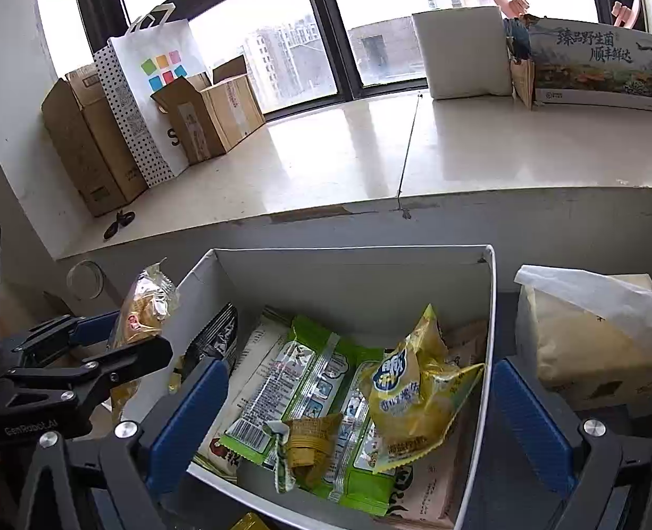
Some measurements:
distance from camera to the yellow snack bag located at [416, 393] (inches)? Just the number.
7.3
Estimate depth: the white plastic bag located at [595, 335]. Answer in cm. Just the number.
16.0
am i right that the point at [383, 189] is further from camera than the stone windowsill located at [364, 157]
no
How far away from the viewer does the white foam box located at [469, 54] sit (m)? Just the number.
0.448
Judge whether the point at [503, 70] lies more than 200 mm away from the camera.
yes
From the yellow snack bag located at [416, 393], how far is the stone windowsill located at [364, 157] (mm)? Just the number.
302
